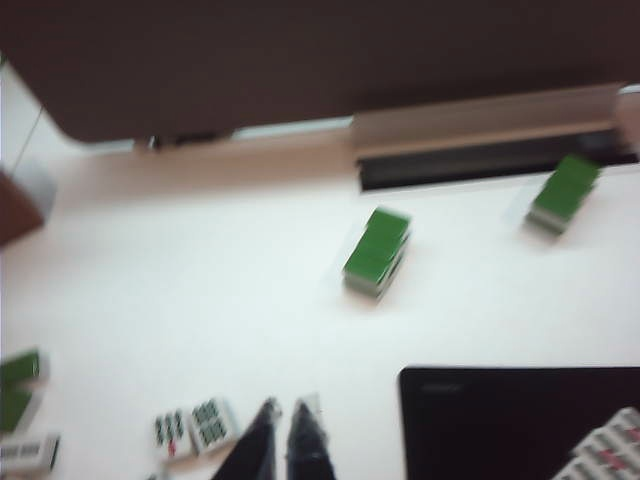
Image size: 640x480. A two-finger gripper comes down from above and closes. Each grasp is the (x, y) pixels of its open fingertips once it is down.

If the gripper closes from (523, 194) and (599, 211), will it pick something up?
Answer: Yes

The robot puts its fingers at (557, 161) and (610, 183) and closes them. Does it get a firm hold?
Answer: No

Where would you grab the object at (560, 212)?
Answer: [[533, 191], [588, 214]]

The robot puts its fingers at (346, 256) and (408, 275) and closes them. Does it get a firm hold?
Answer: Yes

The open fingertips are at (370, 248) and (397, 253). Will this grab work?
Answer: No

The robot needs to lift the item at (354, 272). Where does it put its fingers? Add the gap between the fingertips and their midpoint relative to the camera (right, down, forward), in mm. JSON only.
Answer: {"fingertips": [[351, 247], [411, 269]], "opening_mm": 77, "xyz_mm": [62, 20, 536]}

